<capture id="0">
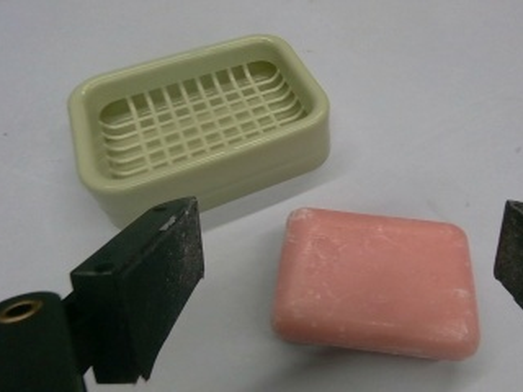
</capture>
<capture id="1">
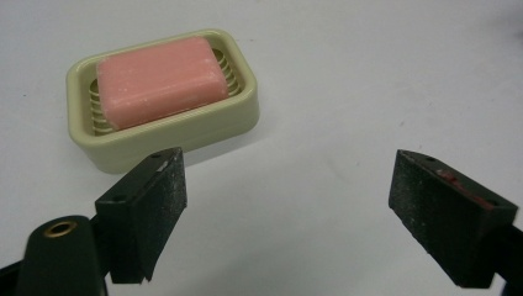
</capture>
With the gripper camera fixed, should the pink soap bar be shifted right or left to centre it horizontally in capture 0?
left
